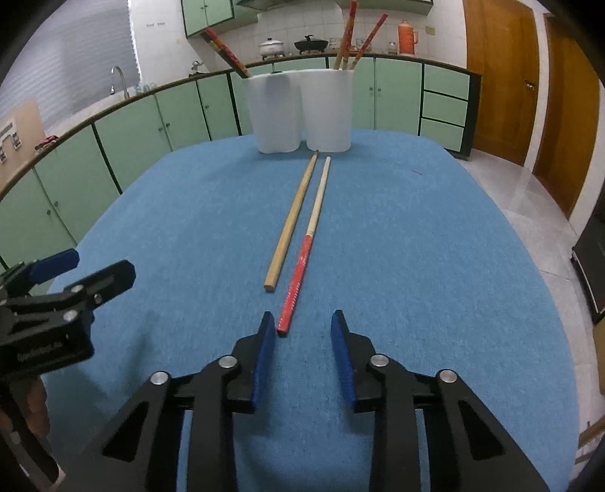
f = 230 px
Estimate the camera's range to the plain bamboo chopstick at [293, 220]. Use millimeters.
I'd say 190 mm.
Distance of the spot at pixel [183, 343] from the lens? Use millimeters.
Looks like 123 mm.
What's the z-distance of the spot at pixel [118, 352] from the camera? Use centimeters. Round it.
Somewhere near 12 cm.
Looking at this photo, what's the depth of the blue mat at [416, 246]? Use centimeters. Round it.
Approximately 16 cm.
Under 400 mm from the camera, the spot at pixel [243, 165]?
yes
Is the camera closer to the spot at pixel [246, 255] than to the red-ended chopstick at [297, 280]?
no
